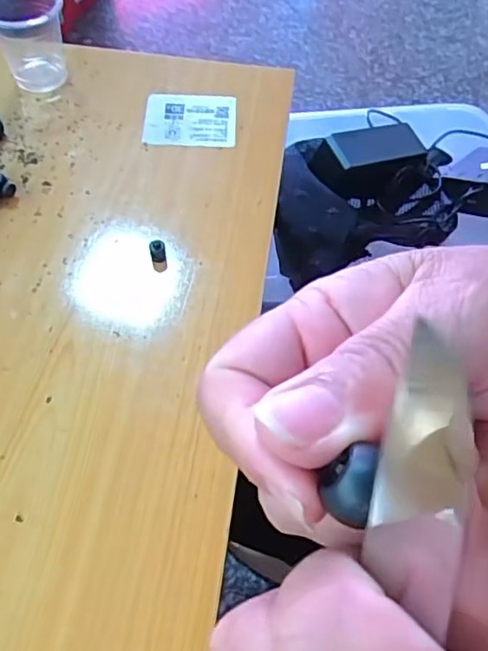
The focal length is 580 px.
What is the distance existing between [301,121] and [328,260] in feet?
0.90

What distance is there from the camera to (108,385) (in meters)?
0.28

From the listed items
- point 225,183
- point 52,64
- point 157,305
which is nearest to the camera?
point 157,305

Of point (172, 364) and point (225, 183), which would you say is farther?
point (225, 183)

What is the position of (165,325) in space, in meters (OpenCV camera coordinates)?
(-0.041, 0.000, 0.298)

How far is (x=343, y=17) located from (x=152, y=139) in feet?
3.83

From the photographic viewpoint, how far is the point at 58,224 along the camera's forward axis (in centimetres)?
33.0

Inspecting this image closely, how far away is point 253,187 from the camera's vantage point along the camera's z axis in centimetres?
34.6

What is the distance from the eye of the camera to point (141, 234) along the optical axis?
32.4 centimetres

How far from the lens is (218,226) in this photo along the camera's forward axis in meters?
0.33

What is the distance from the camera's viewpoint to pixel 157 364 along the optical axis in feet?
0.94

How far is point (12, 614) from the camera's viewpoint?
0.23 metres

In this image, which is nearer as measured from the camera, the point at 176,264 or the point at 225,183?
the point at 176,264

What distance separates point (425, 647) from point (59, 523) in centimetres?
18.9

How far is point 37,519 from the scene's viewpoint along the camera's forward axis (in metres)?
0.25

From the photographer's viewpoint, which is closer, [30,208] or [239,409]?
[239,409]

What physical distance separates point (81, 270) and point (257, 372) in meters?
0.21

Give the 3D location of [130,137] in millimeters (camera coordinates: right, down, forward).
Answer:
(-73, -120, 368)

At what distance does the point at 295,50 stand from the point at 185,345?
45.57 inches

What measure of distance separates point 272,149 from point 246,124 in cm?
3.1

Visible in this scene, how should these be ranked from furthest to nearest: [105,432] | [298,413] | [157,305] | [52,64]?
1. [52,64]
2. [157,305]
3. [105,432]
4. [298,413]

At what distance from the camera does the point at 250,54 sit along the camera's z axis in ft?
4.19

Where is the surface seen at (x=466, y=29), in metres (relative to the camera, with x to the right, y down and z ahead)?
(0.510, -0.677, 1.314)
